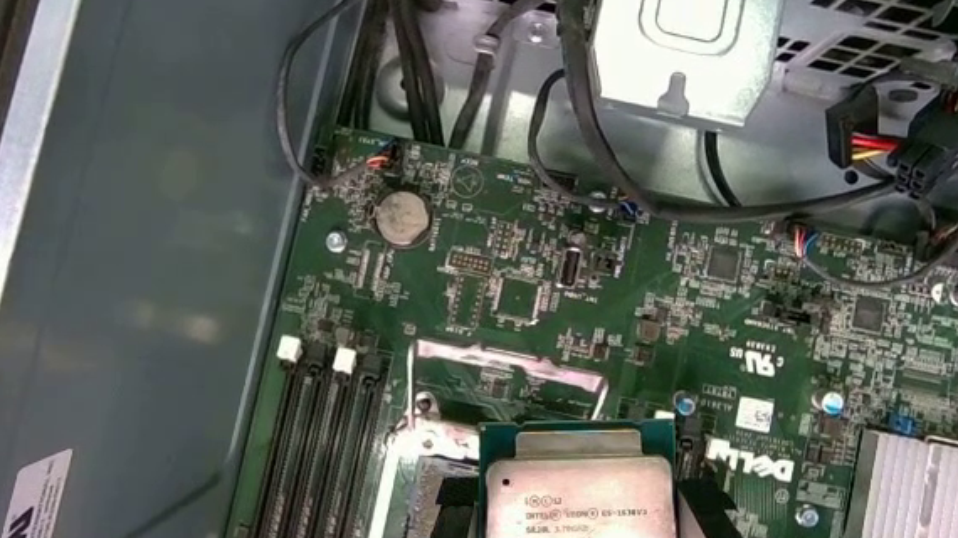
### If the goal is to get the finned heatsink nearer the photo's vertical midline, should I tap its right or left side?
right

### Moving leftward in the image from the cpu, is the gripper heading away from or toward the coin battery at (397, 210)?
toward

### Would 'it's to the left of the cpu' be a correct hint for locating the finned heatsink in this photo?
no

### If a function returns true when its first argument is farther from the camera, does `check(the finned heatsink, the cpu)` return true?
yes

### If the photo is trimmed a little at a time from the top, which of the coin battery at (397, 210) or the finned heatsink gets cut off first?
the coin battery

